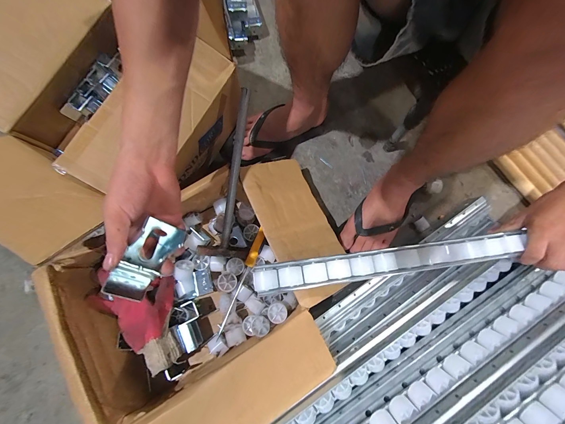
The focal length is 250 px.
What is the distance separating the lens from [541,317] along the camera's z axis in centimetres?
39.3

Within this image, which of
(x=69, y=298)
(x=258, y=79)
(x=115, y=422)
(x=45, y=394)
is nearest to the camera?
(x=115, y=422)

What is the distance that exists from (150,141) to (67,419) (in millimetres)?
546

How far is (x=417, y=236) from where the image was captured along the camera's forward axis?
1.799 ft

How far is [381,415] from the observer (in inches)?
14.67

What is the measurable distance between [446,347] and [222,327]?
383mm

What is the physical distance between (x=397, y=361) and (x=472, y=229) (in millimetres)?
314

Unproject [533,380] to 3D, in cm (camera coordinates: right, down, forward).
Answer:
(33.9, 22.7, 33.7)

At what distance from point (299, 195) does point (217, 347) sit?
12.56 inches

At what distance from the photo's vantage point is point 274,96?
633 mm

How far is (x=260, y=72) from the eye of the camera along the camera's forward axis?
64.9cm

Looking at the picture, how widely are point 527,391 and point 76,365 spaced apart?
0.62 metres

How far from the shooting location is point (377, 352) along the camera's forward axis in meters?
0.42

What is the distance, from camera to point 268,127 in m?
0.56

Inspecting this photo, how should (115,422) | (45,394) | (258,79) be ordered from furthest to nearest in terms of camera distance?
1. (258,79)
2. (45,394)
3. (115,422)

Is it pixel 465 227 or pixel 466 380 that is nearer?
pixel 466 380

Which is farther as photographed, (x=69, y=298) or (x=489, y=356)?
(x=69, y=298)

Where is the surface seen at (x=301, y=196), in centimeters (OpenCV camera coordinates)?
(3.7, -3.0, 49.2)

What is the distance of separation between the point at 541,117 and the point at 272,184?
0.35m

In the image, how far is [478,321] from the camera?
1.414 ft

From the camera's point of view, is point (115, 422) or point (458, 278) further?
point (458, 278)

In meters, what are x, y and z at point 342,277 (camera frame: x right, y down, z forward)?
(0.087, 0.095, 0.363)

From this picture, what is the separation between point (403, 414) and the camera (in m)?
0.36
